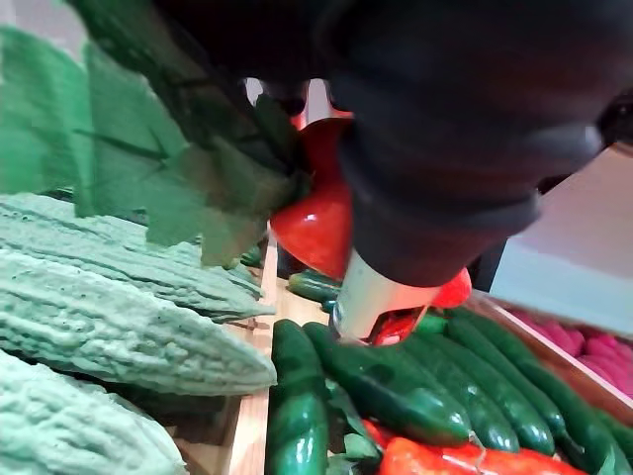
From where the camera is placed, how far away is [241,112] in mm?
92

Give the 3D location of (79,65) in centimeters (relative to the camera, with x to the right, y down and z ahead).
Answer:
(-6.7, -4.9, 8.1)

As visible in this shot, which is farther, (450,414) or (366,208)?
(450,414)

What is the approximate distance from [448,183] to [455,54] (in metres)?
0.02

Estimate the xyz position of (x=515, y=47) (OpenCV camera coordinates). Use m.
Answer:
(0.027, -0.028, 0.043)

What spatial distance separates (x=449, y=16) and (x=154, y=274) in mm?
228

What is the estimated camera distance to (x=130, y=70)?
7.5 cm

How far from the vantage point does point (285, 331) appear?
0.28 meters

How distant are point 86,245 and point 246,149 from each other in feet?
0.64

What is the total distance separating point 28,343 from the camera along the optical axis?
144 mm

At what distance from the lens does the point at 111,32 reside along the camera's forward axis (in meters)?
0.07

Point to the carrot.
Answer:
(314, 216)

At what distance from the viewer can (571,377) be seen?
0.37 meters

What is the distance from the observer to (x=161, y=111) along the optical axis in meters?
0.08

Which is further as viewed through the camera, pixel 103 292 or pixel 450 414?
pixel 450 414

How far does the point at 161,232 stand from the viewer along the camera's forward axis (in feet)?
0.34

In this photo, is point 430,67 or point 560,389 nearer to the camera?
point 430,67

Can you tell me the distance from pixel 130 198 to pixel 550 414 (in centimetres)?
37.8
